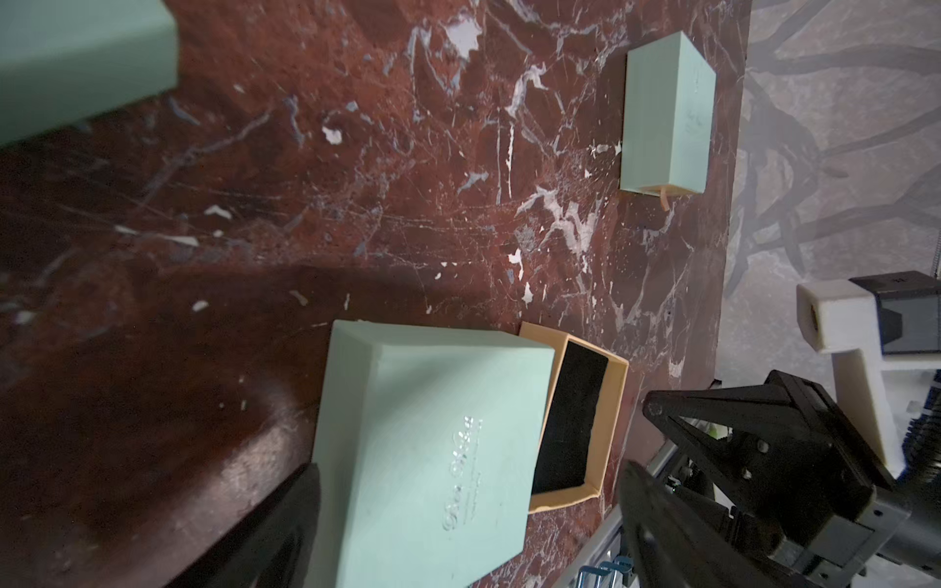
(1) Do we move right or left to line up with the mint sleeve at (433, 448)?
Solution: left
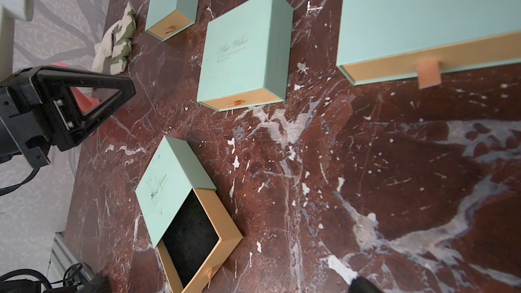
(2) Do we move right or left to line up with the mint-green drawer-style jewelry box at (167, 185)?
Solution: left
